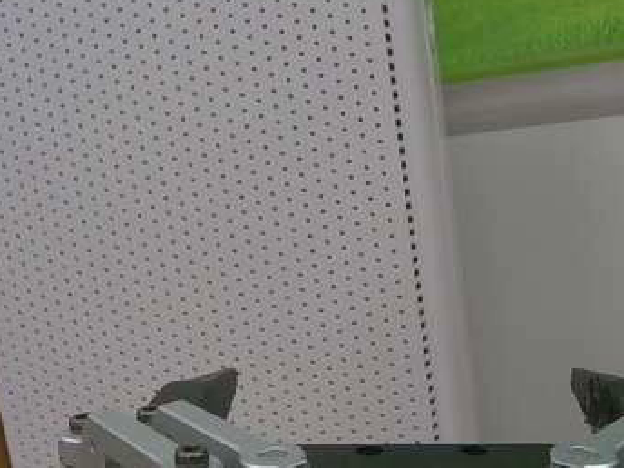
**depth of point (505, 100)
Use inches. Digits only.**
44.4

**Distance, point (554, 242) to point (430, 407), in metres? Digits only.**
0.514

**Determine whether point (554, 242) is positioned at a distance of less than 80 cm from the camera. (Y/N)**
N

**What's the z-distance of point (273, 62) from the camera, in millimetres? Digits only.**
722

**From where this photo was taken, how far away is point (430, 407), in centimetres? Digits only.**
75.0

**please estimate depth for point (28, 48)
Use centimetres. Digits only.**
78.7

